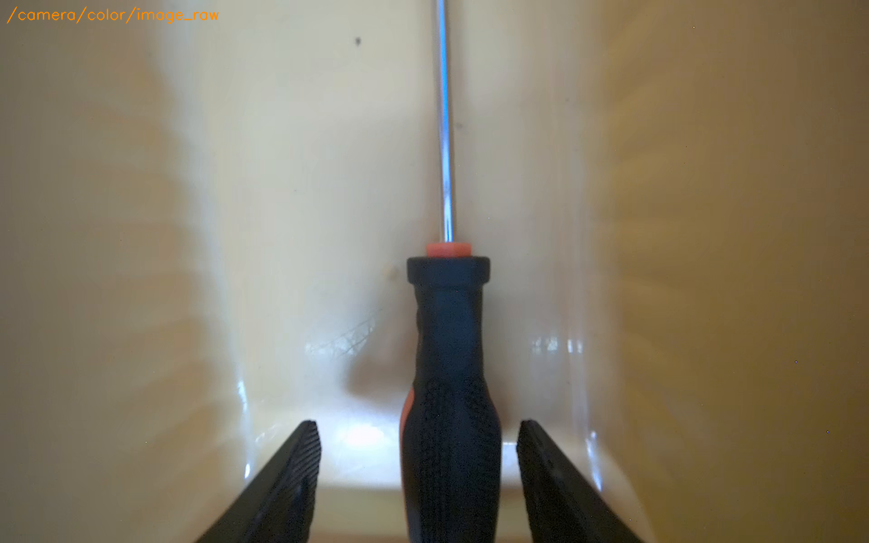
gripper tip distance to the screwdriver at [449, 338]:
3.2 centimeters
